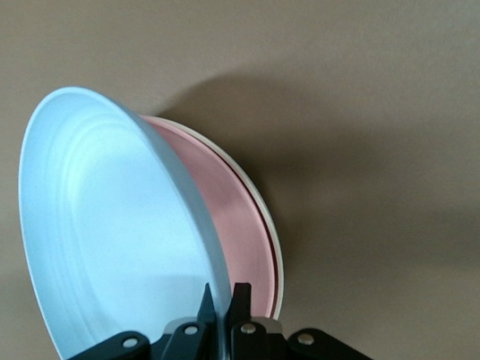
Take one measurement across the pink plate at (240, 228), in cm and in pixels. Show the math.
Actual size ~ 12.4 cm
Opposite edges: (186, 126), (280, 306)
Size in the image = sqrt((280 - 186)**2 + (306 - 126)**2) = 203 px
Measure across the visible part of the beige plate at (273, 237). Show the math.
Actual size ~ 12.4 cm
Opposite edges: (186, 126), (280, 306)
Size in the image = sqrt((280 - 186)**2 + (306 - 126)**2) = 203 px
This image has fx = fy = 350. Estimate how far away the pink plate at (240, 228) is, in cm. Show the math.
Distance = focal length * actual size / size in the image = 350 * 12.4 / 203 = 21.4 cm
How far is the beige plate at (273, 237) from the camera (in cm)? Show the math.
Distance = focal length * actual size / size in the image = 350 * 12.4 / 203 = 21.4 cm
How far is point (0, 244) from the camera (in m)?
0.39
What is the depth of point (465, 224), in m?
0.18
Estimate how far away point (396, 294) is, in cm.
20.6
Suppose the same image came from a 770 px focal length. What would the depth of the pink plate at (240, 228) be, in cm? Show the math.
Distance = focal length * actual size / size in the image = 770 * 12.4 / 203 = 47.0 cm
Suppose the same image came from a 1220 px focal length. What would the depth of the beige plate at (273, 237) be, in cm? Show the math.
Distance = focal length * actual size / size in the image = 1220 * 12.4 / 203 = 74.5 cm
